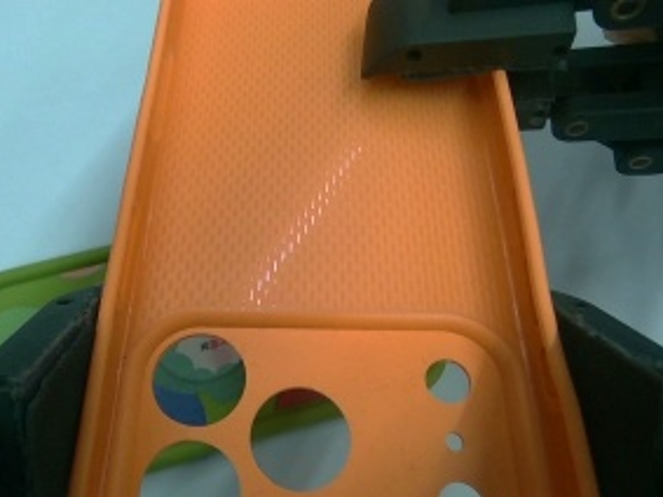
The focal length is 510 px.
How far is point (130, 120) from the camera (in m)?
0.209
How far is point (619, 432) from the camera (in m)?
0.065
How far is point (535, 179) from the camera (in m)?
0.196
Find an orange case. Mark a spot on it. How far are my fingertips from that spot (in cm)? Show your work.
Where the fingertips would meet: at (313, 310), depth ≈ 11.2 cm
Orange case: at (326, 237), depth ≈ 8.8 cm
Ahead = object depth − fingertip depth = 8.8 − 11.2 = -2.4 cm
Right of the fingertips ≈ 0.0 cm
Down from the fingertips ≈ -1.4 cm
Straight-line distance = √(ahead² + right² + down²) = √((-2.4)² + 0.0² + (-1.4)²) = 2.8 cm
